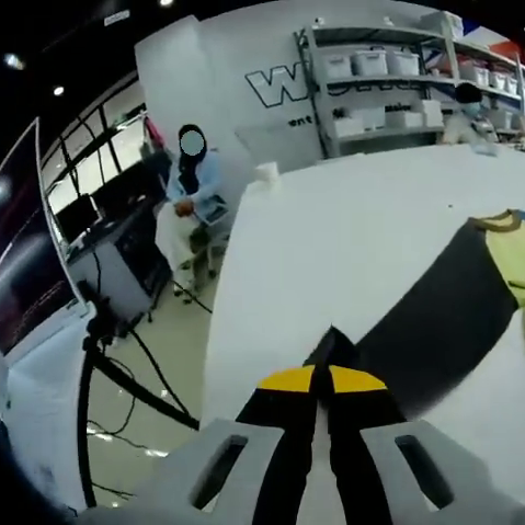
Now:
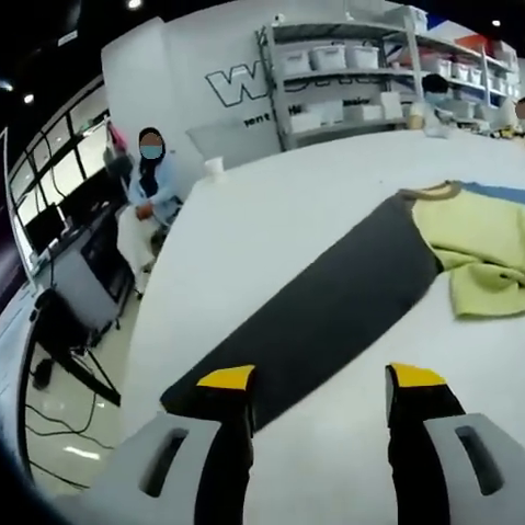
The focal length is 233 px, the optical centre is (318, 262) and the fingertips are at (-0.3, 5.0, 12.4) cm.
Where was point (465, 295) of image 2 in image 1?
out of view
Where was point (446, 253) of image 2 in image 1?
[519, 291]
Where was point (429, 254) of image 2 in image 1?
[506, 291]
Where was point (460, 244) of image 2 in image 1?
out of view
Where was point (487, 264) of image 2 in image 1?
out of view
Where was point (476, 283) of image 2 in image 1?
out of view
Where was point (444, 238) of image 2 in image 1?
[516, 275]
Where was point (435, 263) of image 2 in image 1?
[512, 301]
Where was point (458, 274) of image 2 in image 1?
out of view
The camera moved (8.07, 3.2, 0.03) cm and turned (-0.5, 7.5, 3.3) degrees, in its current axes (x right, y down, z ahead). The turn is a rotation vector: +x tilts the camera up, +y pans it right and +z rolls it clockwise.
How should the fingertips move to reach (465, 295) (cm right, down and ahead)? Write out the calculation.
Same point in image 1: out of view, so can't triangulate
Depth by eye: about 19.6 cm
Right of the camera: about 14.6 cm
Down from the camera: about 3.3 cm
From the fingertips = (right, down, depth) - fingertips = (14.6, 3.3, 19.6) - (-0.3, 5.0, 12.4) = (14.9, -1.7, 7.2) cm
Between the fingers? no
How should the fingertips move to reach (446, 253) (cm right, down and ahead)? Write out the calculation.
Same point in image 1: (519, 291)
Lens distortion: too large to triangulate
Depth by eye: about 24.0 cm
Right of the camera: about 14.8 cm
Down from the camera: about -1.0 cm
From the fingertips = (right, down, depth) - fingertips = (14.8, -1.0, 24.0) - (-0.3, 5.0, 12.4) = (15.1, -6.0, 11.6) cm
Between the fingers? no
